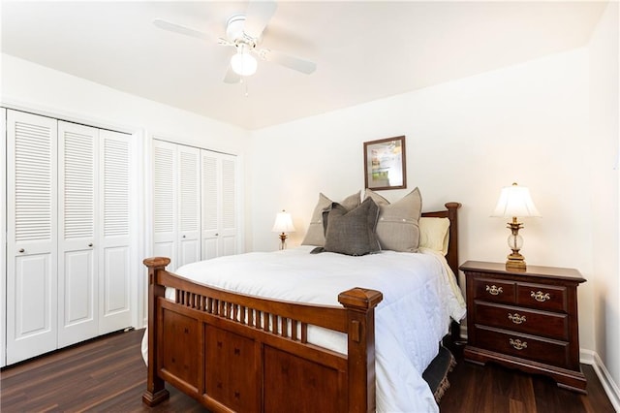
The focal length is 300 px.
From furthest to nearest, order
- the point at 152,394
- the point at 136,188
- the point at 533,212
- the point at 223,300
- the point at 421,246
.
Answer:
the point at 136,188 > the point at 421,246 > the point at 533,212 > the point at 152,394 > the point at 223,300

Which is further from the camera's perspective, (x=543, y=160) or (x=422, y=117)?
(x=422, y=117)

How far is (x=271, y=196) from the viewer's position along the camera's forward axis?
4.25 metres

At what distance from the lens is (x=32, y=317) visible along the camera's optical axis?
8.08 feet

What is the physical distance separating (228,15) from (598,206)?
278cm

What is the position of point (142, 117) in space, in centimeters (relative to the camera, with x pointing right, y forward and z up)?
(-176, 321, 93)

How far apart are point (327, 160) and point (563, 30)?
2.30 m

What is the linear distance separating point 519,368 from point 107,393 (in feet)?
8.91

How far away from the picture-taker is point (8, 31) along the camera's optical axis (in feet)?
6.84

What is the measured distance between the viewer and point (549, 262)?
2404 mm

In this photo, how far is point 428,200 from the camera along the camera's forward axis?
2.97m

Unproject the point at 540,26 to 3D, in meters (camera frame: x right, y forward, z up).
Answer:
(1.55, 2.05, 1.21)

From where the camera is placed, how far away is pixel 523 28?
81.4 inches

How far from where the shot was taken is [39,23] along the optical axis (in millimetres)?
2012

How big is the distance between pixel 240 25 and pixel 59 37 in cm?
136

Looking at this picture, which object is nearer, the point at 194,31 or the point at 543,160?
the point at 194,31

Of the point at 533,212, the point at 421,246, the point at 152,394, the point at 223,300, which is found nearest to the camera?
the point at 223,300

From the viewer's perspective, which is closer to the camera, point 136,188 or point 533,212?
point 533,212

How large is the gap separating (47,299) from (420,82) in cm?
380

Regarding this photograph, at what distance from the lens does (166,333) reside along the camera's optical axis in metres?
1.84

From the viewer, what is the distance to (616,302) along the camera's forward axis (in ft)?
6.00

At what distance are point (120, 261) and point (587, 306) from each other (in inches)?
159

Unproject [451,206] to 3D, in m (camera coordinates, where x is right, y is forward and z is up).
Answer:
(1.25, 2.70, 0.00)
